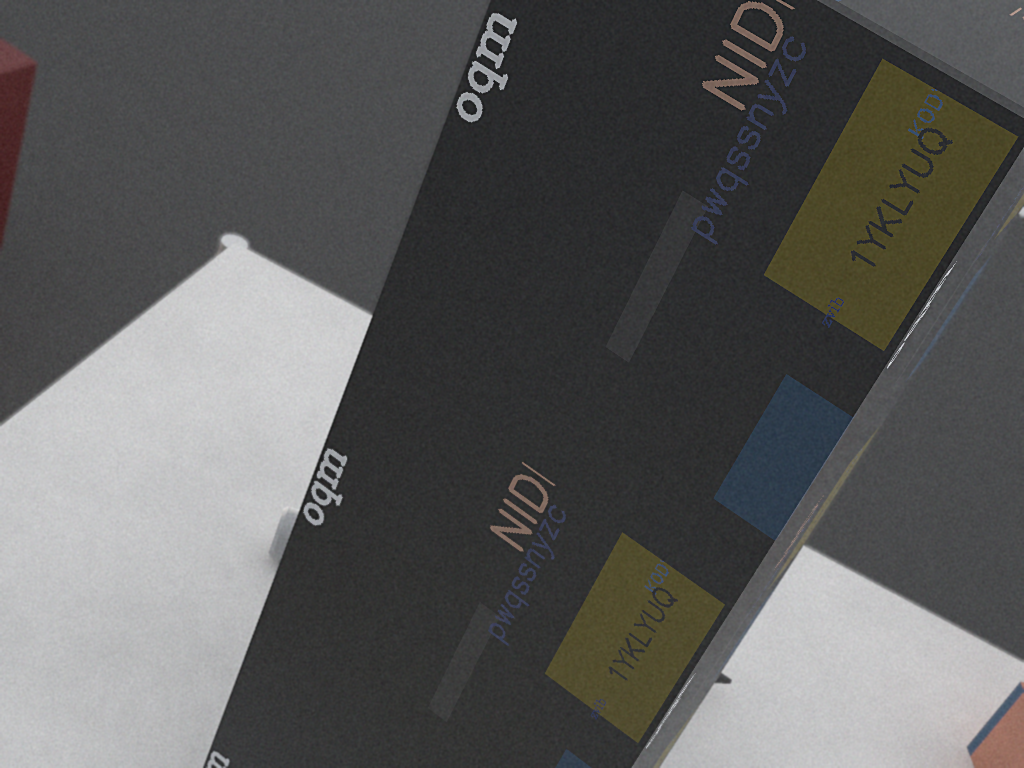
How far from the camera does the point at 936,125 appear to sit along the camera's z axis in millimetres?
170

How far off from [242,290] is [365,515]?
9.25 inches

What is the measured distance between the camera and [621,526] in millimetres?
213

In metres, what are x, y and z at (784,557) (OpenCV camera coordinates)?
(0.045, 0.029, 0.248)

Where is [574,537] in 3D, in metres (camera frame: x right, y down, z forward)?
(0.009, 0.022, 0.218)

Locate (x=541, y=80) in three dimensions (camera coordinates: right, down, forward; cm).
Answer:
(0.4, -3.9, 19.4)

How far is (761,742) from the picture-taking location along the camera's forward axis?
38.6 centimetres

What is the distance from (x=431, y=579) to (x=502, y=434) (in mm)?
31

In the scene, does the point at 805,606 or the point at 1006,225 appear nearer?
the point at 1006,225

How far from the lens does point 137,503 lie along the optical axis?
1.224 ft

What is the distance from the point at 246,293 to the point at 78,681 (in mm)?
163

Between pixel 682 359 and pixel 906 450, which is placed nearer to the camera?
pixel 682 359

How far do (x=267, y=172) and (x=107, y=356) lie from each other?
2993mm

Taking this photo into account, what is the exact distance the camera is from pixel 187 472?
388mm

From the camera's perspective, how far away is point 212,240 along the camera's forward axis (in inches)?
120.22

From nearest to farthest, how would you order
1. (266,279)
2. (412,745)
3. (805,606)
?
(412,745) → (805,606) → (266,279)

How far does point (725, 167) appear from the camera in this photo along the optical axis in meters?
0.185

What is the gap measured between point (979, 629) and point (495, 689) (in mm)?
2895

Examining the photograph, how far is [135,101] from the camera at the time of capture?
3.375m

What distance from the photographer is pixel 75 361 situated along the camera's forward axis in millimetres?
2614

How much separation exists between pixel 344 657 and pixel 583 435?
2.68 inches

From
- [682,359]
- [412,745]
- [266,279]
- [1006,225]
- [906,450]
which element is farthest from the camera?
[906,450]

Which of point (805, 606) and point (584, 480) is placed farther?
point (805, 606)
